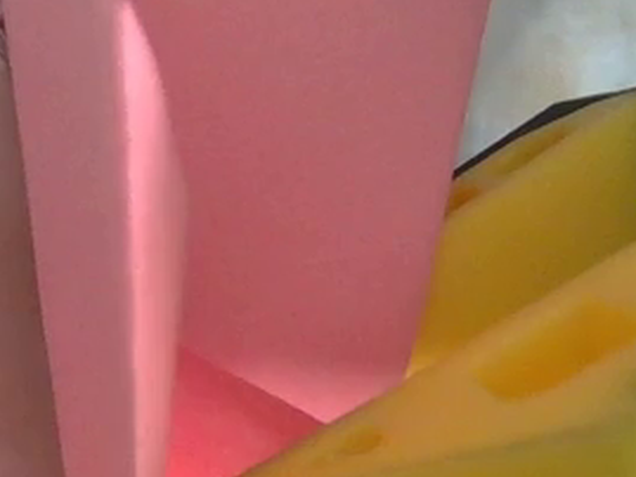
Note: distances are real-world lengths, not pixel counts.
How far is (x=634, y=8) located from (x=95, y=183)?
0.541 feet

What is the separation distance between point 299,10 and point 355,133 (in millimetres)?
16

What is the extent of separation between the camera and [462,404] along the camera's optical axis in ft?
0.208

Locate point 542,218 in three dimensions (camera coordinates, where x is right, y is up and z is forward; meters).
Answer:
(0.025, 0.002, 0.117)

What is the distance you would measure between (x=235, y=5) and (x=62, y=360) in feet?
0.147

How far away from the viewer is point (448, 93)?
0.122m

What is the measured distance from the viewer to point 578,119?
126mm

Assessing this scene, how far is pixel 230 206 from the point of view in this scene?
108 millimetres

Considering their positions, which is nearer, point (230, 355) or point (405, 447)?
point (405, 447)

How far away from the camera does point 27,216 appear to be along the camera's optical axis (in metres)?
0.108

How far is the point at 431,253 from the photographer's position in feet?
0.358

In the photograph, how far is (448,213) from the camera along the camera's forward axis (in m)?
0.122

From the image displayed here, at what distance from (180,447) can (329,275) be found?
0.026 metres

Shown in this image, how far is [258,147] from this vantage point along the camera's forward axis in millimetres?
109

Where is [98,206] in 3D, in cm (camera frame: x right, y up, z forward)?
(-2.3, 0.4, 9.8)

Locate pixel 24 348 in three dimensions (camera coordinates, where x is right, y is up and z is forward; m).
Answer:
(-0.035, -0.013, 0.108)

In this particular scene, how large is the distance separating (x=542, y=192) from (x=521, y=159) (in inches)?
0.45

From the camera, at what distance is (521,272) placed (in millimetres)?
116

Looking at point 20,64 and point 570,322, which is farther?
point 20,64

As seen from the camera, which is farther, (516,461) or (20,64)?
(20,64)
